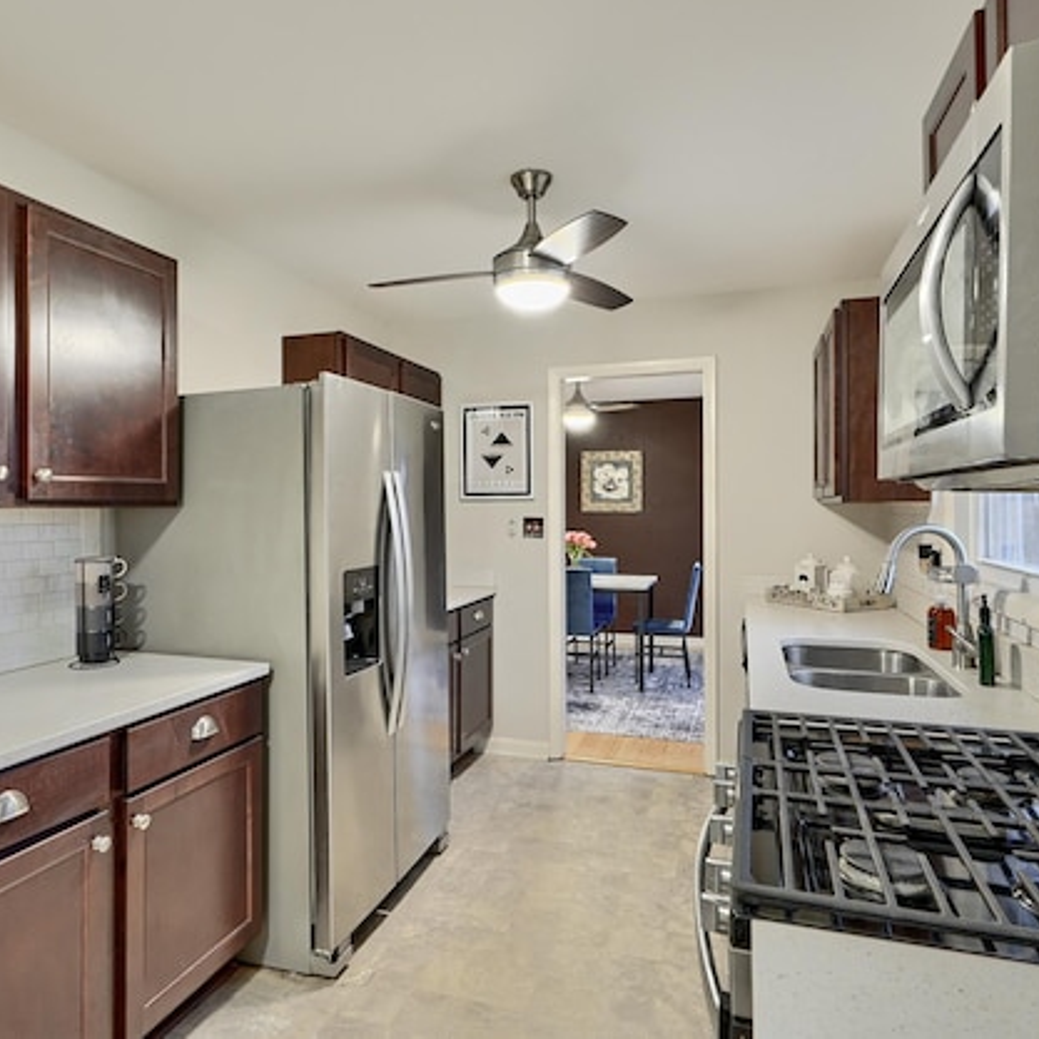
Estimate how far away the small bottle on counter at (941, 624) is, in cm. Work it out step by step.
Opposite edges: (941, 603), (941, 651)
Real size: about 14.9 cm
Size in the image = 651 - 603 = 48 px
Focal length: about 770 px
Depth = focal length * real size / size in the image = 770 * 14.9 / 48 = 239.0 cm
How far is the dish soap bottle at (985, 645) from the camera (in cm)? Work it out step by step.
Opposite edges: (982, 594), (988, 686)
Real size: about 23.4 cm
Size in the image = sqrt((988 - 982)^2 + (686 - 594)^2) = 92 px
Depth = focal length * real size / size in the image = 770 * 23.4 / 92 = 195.8 cm
